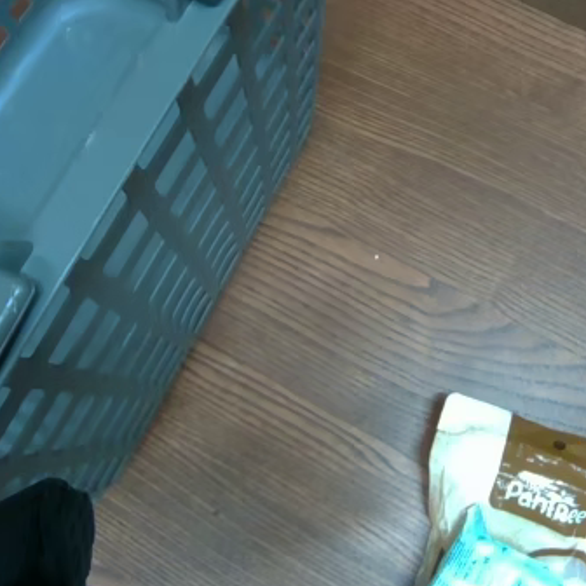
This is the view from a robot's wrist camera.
If the grey plastic lattice basket at column 49, row 140 were pushed directly toward the centre of the photo, which way would it move in the image, left or right? Right
Would the packet at column 538, row 489 be on the left or right hand side of a person facing the camera head-on? Left
